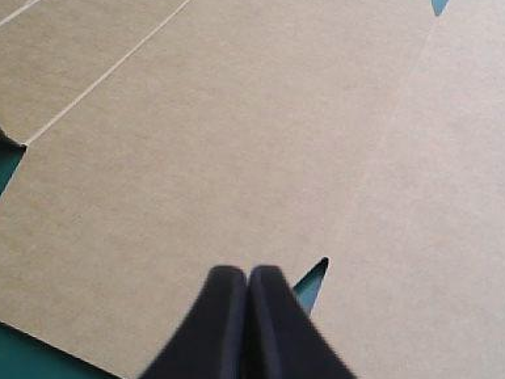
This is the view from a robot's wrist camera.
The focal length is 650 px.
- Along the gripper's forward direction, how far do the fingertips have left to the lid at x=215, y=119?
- ~0.283 meters
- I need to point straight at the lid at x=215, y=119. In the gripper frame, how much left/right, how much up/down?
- 0.017 meters to the left and 0.058 meters down
